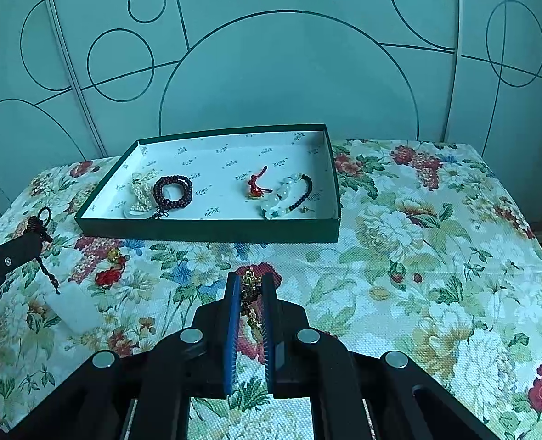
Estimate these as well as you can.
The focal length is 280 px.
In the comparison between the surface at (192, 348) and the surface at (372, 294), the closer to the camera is the surface at (192, 348).
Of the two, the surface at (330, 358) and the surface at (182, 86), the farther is the surface at (182, 86).
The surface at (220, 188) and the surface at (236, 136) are four inches apart.
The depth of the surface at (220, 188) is fifteen inches.
